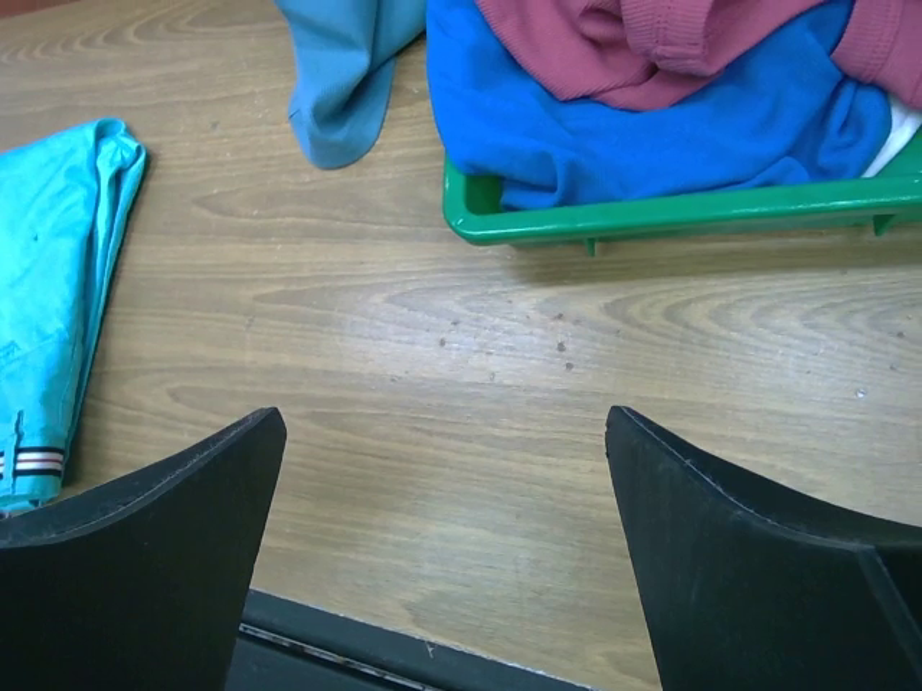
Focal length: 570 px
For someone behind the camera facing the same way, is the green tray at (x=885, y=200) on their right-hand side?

Yes

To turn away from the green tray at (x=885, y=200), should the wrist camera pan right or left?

Left

